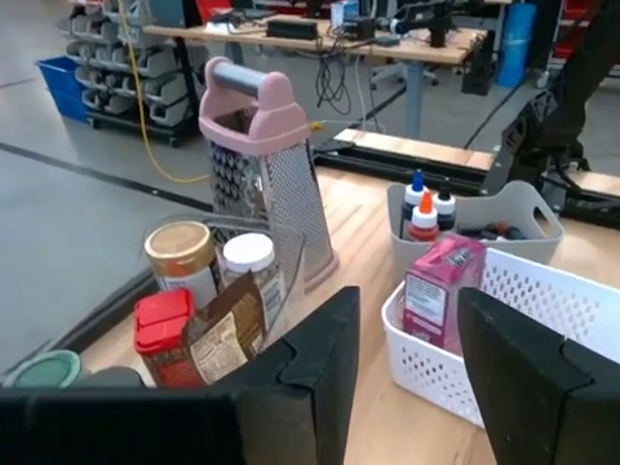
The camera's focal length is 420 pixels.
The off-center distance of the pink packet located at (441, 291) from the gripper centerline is 4.2cm to the right.
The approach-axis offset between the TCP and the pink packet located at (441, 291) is 19.7cm.
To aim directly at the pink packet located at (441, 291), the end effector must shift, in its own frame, down.
